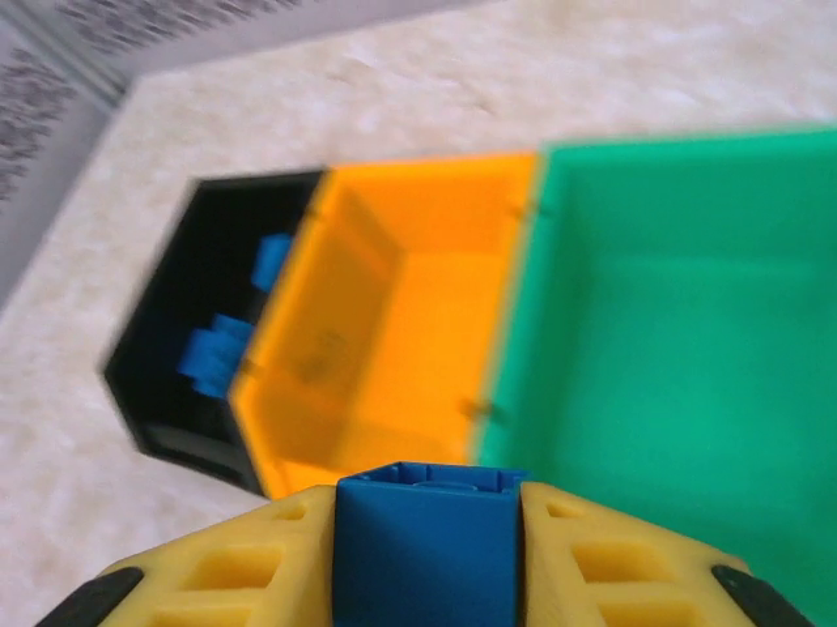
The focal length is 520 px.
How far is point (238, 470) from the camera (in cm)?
27.9
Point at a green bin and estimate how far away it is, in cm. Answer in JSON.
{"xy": [663, 391], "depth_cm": 23.7}
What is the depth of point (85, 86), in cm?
64.9
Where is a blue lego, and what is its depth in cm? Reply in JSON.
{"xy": [275, 247], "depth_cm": 29.5}
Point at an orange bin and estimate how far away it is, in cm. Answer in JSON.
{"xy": [368, 362], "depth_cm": 31.1}
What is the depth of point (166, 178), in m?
0.52
